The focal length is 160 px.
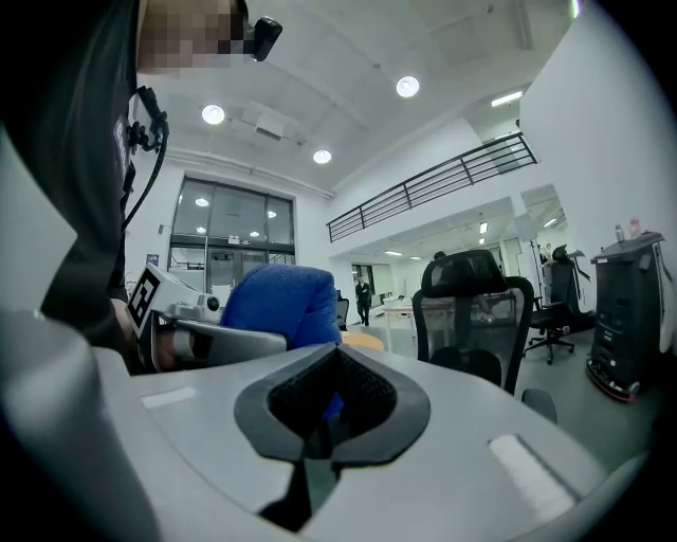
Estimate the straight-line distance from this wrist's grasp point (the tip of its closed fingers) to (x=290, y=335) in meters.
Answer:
0.039

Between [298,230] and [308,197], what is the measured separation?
1.428m

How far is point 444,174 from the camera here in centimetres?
304.2

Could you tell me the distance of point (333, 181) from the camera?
5.492m

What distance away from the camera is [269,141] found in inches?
135.78

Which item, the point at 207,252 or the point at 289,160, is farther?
the point at 289,160

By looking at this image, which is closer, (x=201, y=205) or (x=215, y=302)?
(x=215, y=302)

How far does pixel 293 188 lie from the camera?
16.952 feet

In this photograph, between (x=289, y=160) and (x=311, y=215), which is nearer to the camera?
(x=289, y=160)

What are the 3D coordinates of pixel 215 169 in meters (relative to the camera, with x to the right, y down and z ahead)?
(-3.542, -2.688, 3.474)

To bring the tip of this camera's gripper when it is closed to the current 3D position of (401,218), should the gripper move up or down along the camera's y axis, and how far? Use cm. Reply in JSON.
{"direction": "up", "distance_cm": 121.1}

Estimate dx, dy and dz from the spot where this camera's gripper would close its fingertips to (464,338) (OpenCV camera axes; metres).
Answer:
(0.507, 0.243, 0.404)

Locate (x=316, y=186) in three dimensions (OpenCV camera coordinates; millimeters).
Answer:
(-852, -2876, 5567)

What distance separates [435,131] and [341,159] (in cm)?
285.0

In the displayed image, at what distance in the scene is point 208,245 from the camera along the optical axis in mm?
3450

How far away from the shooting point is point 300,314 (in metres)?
0.131

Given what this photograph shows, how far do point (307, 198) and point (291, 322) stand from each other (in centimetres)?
601.4

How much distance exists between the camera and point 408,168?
3700 millimetres

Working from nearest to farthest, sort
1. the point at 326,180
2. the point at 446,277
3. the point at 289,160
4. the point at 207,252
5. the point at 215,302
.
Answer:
1. the point at 215,302
2. the point at 446,277
3. the point at 207,252
4. the point at 289,160
5. the point at 326,180

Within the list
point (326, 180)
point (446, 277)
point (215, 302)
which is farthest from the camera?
point (326, 180)

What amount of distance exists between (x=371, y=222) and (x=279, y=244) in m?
2.890

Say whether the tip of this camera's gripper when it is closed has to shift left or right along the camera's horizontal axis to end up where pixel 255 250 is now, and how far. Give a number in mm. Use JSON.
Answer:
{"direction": "left", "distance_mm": 2414}

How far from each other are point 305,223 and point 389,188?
9.538ft

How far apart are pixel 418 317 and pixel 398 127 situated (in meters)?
4.905

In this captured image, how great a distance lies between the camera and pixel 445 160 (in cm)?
297.6

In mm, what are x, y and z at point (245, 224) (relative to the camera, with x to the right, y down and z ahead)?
(-2769, -1163, 4262)

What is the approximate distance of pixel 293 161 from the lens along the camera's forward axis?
433.9 centimetres
